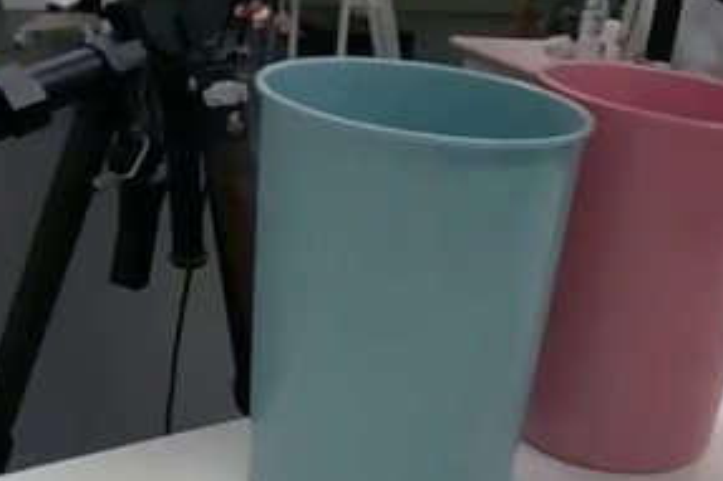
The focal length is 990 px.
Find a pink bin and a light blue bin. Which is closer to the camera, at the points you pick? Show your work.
Pink bin: at (671, 222), depth: about 51.7 cm
Light blue bin: at (406, 263), depth: about 41.2 cm
Compare the depths: 41.2 < 51.7
Closer: light blue bin
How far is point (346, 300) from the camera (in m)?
0.42
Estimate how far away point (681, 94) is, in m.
0.62
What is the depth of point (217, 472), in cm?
53.0
